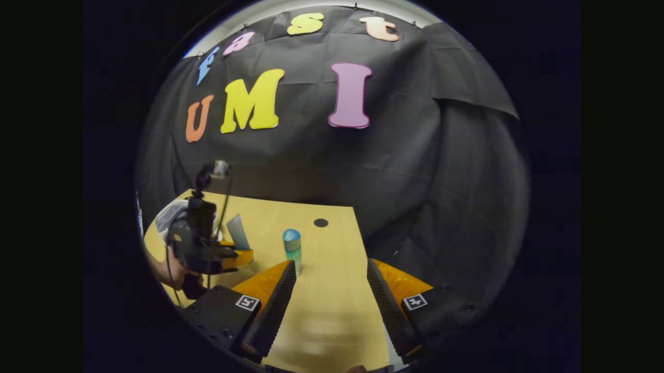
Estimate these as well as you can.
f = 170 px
Quick sanity check: the bottle at 292,249 more than 26 cm out from the camera? True or false?
=> True.
Would you say the point at 202,156 is behind the bare table at 332,311, depth-wise, from the camera's view? True or false?
=> True.
Find the depth of the point at 330,195. Answer in cm. Round it. Use a full sentence.
=> The distance between the lens and the point at 330,195 is 81 cm.
Which object has the greater depth, the point at 419,298 or the point at 393,138? Use a full sentence.
=> When the point at 419,298 and the point at 393,138 are compared by camera distance, the farther is the point at 393,138.
What is the true 3D distance from the bare table at 332,311 to the bottle at 292,249 in cm? Round it. Use a full sentence.
=> distance from the bare table at 332,311 to the bottle at 292,249 is roughly 22 cm
What is the distance between the point at 442,238 and the point at 279,154, measured point to point in cm? Round it. Use a full sentence.
=> Measured in 3D, the distance from the point at 442,238 to the point at 279,154 is 100 cm.
I'd like the distance from the camera to the point at 279,154. Answer in cm. Round it. Use a full sentence.
=> The range from the camera to the point at 279,154 is 70 cm.
Estimate the camera's range to the point at 295,139. Answer in cm. Round it. Use a full sentence.
=> The point at 295,139 sits 68 cm from the camera.
